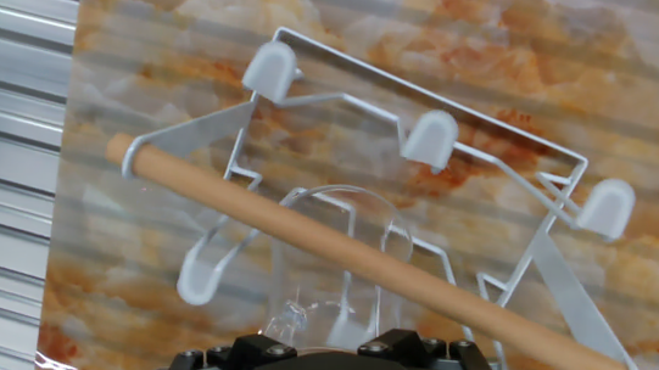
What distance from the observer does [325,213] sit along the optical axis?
1.392 ft

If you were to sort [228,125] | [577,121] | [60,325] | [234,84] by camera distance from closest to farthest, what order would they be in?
[228,125] < [577,121] < [234,84] < [60,325]

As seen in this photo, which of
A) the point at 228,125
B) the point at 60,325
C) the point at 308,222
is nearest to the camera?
the point at 308,222

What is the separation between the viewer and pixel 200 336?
1.542 ft

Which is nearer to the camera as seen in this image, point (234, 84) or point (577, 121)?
point (577, 121)

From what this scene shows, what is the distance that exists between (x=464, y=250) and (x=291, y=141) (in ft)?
0.511

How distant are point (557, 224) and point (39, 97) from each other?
1.343 ft

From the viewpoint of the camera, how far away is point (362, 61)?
396mm

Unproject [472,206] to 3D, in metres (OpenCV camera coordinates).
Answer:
(0.107, 0.016, 0.411)

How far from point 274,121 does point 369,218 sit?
0.104 m

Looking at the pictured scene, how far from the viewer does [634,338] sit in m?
0.418

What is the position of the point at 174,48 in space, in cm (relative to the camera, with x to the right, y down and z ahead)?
(-11.5, -10.1, 41.3)

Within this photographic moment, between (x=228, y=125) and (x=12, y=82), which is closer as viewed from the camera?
(x=228, y=125)

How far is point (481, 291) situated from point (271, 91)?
0.260m

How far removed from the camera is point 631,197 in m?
0.231

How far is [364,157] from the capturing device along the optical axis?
0.413m

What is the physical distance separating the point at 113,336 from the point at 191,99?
224 millimetres

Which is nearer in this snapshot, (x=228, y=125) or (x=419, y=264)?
(x=228, y=125)

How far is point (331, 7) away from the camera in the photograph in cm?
39.1

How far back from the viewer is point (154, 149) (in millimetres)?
237

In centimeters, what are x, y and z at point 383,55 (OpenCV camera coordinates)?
(3.8, -9.2, 39.4)

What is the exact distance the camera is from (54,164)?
0.450 m

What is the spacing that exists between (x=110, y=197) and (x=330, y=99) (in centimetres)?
19.9
